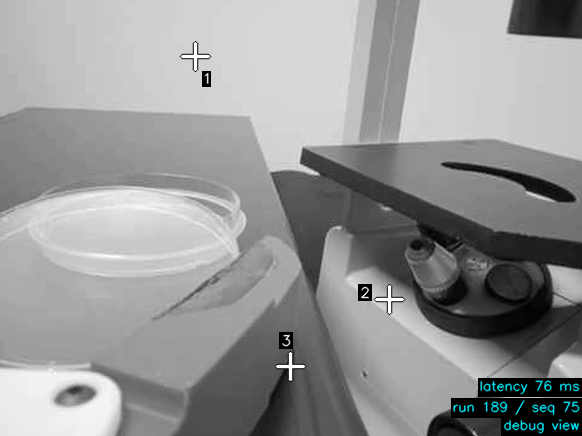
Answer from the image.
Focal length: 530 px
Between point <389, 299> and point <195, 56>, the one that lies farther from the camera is point <195, 56>.
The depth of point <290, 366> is 0.159 m.
